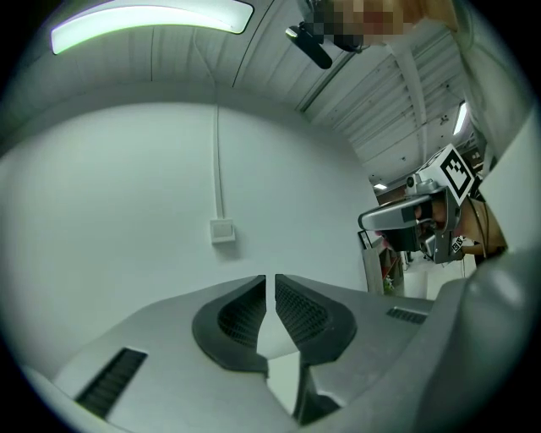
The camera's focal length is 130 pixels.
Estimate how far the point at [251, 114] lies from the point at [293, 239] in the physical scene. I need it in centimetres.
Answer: Estimated: 91.5 cm.
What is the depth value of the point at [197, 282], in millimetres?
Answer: The depth is 387 mm.
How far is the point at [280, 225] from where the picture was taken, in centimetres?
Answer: Maybe 61.7 cm.
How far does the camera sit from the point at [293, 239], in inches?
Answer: 24.9 in.
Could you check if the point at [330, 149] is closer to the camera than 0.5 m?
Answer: No.
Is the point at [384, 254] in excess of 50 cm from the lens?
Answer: Yes.
